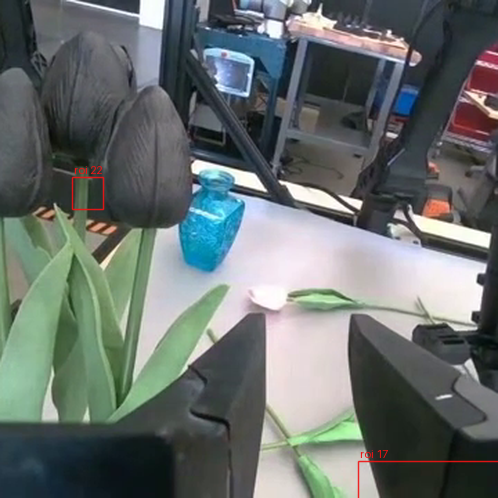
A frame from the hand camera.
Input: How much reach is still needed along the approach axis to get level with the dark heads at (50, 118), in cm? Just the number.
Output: 6.2
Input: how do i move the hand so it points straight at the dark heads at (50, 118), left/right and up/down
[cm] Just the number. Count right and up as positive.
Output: [-8.5, +4.5]
